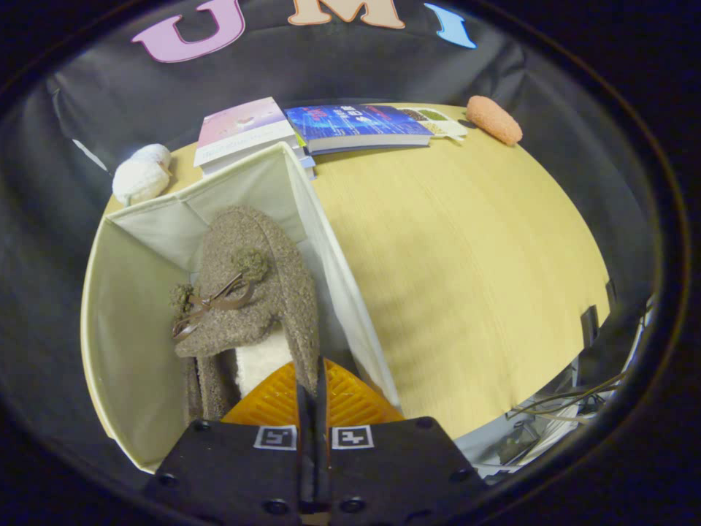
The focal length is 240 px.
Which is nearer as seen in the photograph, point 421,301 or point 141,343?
point 141,343

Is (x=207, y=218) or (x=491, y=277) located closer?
(x=207, y=218)

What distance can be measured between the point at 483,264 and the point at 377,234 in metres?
0.166

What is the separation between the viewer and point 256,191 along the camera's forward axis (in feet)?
0.604

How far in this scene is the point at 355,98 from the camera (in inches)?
22.83

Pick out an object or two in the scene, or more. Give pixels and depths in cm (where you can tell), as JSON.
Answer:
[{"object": "storage box", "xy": [133, 322], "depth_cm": 13.9}, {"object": "fuzzy brown shoe", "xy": [250, 285]}]

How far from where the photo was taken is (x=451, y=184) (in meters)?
0.381

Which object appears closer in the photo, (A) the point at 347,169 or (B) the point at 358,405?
(B) the point at 358,405

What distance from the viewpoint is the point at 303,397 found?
0.310ft

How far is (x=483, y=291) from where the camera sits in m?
0.298

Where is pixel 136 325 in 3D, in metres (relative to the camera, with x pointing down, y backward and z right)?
(0.063, -0.142, -0.187)

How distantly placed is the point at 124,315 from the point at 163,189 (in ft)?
1.284

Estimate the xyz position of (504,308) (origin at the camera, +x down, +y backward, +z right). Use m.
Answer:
(0.070, -0.287, 0.226)

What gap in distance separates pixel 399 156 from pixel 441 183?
0.328ft

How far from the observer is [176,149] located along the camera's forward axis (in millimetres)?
526

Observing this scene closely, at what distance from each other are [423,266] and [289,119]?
15.00 inches

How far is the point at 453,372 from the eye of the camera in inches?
9.91

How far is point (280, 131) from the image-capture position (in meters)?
0.300
